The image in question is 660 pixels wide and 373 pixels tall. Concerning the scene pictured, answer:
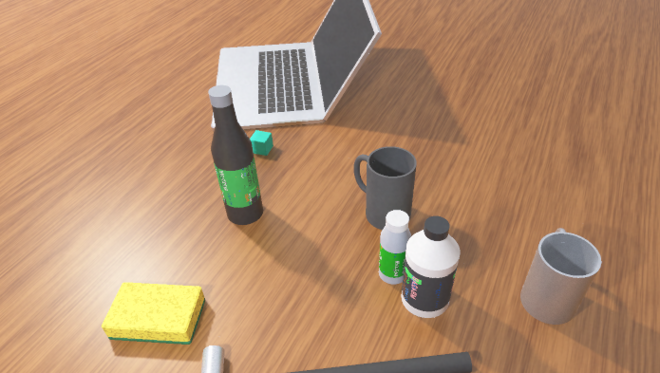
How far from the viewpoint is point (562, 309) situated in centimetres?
64.3

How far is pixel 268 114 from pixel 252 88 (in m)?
0.109

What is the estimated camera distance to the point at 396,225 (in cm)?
65.4

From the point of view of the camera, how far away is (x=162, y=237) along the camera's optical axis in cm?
80.9

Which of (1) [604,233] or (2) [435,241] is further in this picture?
(1) [604,233]

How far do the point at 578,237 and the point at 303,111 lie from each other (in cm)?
58.7

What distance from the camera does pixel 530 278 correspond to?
25.97 inches

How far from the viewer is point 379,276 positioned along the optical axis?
736 millimetres

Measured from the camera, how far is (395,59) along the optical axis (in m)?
1.214

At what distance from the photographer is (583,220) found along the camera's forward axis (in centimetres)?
80.5

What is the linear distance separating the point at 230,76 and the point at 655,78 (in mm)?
953

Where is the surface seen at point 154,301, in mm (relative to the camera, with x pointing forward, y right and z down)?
(681, -234, 154)

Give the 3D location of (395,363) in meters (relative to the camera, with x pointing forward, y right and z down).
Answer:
(0.606, 0.079, 0.215)

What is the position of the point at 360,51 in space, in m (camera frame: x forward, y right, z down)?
(0.952, 0.057, -0.252)

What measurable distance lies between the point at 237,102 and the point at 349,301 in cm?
54.2

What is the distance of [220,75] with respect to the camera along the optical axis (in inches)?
45.52

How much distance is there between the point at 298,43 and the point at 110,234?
2.219 ft

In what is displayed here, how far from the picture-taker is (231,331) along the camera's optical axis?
67.8 cm

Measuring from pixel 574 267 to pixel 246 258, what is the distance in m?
0.468
